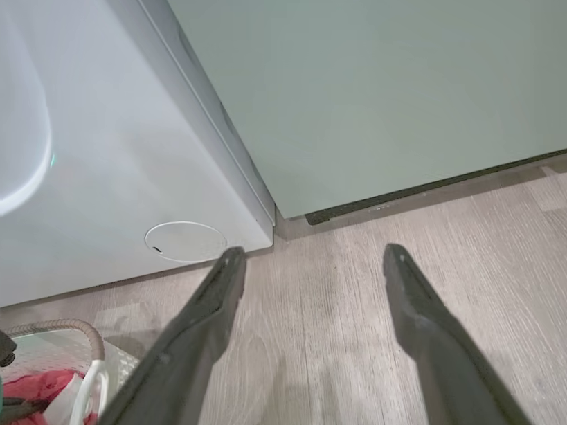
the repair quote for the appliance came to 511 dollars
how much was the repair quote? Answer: 511 dollars
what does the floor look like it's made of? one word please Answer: wood
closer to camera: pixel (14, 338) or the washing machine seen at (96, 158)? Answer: Should be the washing machine seen at (96, 158).
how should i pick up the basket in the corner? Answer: by its rim or handle
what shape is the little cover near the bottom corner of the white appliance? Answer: round
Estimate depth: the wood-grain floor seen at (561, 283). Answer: It's 400 mm away.
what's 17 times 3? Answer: 51
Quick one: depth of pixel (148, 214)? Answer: Estimated at 443 mm.
